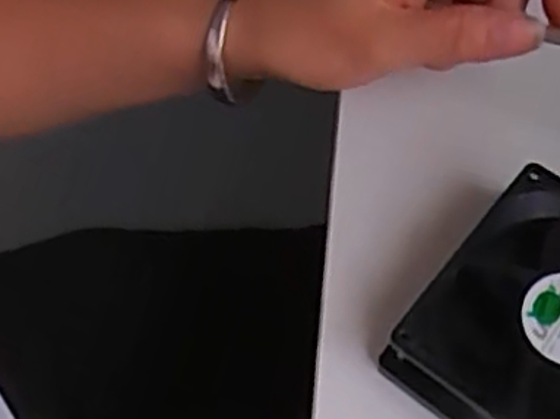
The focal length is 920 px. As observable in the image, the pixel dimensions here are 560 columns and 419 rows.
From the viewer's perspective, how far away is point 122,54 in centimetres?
38.9

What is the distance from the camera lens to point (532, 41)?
13.40 inches

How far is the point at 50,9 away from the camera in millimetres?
390

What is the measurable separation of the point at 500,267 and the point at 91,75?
194mm

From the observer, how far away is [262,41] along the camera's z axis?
14.19 inches

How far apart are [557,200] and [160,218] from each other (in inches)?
14.07

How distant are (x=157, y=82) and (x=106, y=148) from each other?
0.20 metres

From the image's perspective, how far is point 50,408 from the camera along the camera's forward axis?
1.708ft

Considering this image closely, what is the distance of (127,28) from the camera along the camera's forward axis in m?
0.38

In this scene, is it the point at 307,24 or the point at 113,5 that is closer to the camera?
the point at 307,24

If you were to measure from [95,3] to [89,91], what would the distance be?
0.140 feet

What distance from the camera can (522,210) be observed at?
0.34m

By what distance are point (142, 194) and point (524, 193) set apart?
0.34 meters

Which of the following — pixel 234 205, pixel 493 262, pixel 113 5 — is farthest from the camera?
pixel 234 205

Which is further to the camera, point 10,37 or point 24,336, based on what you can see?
point 24,336

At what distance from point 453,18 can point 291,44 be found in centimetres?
6.3

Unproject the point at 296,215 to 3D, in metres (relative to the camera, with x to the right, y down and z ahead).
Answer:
(0.011, 0.004, 0.634)

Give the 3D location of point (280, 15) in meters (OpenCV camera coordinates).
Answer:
(0.000, -0.075, 0.352)

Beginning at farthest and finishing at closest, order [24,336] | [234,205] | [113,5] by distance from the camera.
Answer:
[234,205], [24,336], [113,5]

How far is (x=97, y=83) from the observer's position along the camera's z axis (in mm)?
403

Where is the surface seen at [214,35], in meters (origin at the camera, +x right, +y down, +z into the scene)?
(-0.027, -0.072, 0.378)

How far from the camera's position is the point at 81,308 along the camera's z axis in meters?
0.57
